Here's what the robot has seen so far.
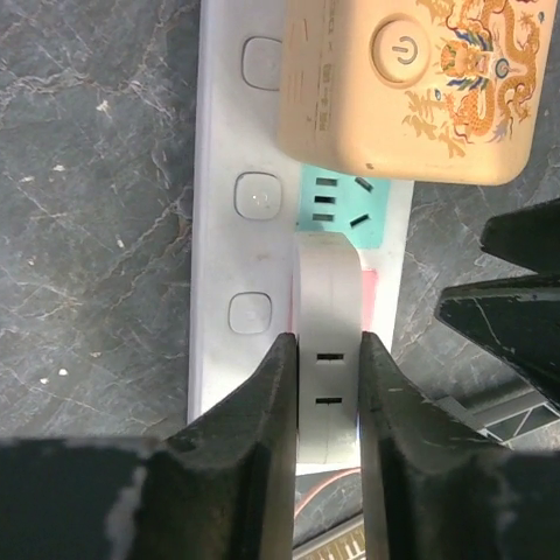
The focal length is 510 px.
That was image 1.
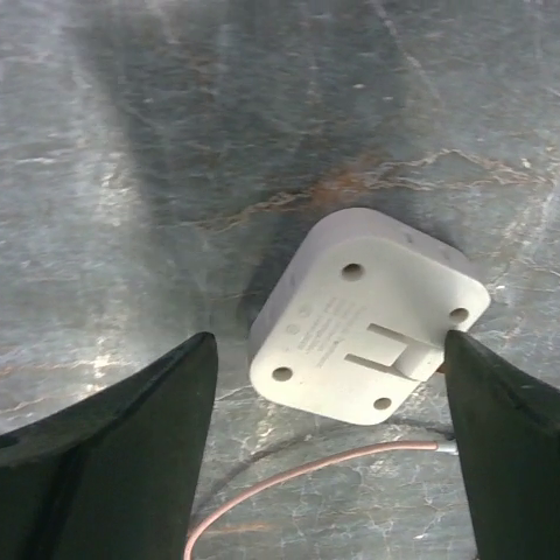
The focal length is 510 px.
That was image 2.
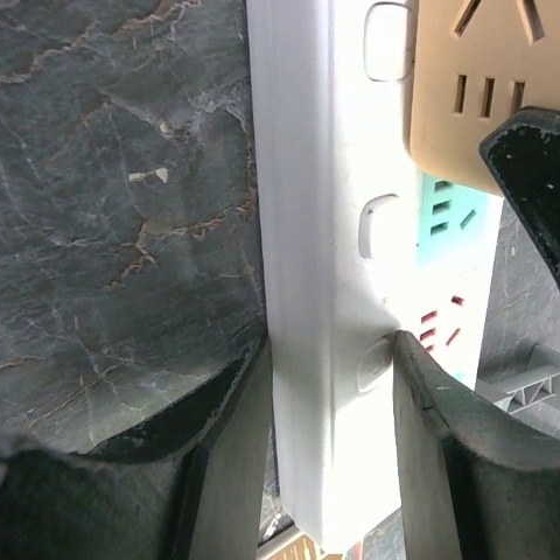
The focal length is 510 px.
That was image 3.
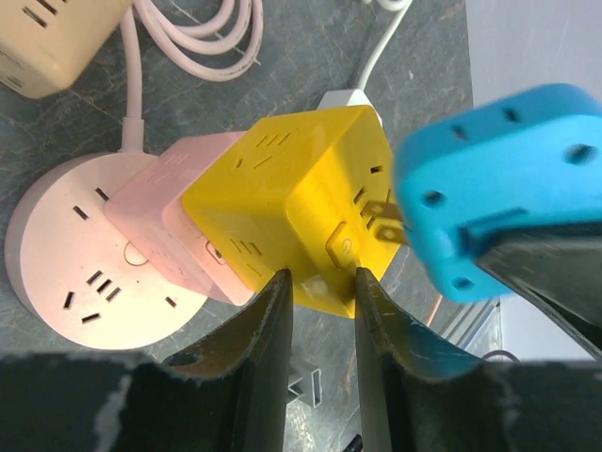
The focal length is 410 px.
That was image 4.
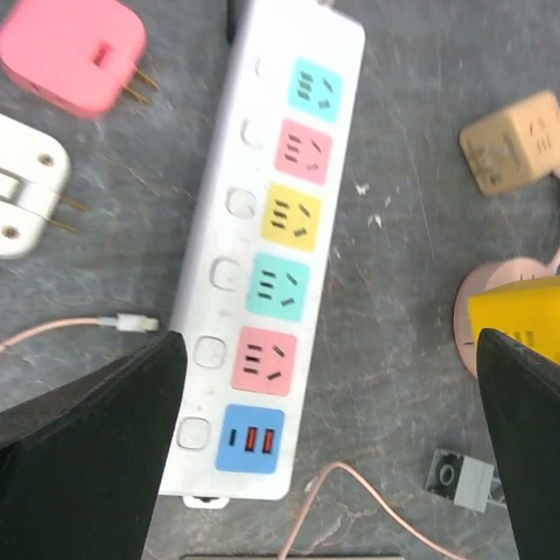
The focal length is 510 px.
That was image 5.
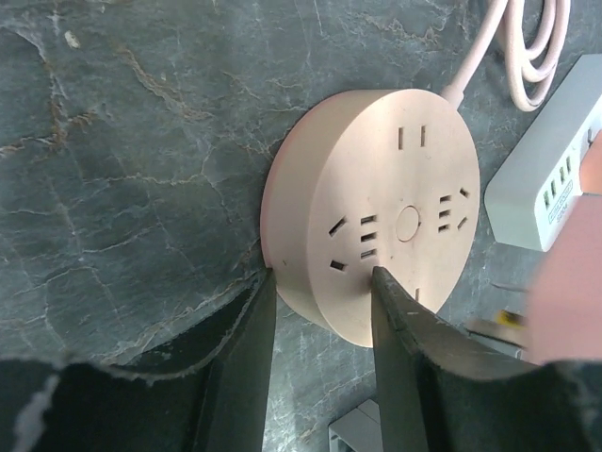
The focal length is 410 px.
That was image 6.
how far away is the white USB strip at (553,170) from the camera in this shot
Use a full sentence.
From the viewpoint of this photo, the white USB strip at (553,170) is 9.1 inches away.
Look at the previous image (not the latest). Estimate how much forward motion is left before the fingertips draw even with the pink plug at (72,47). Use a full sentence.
In the gripper's forward direction, the gap from the tips to the pink plug at (72,47) measures 7.0 inches.
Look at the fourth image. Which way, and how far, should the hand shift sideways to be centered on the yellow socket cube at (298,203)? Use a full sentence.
The horizontal offset in the image from the tool tip to the yellow socket cube at (298,203) is 0.3 inches left.
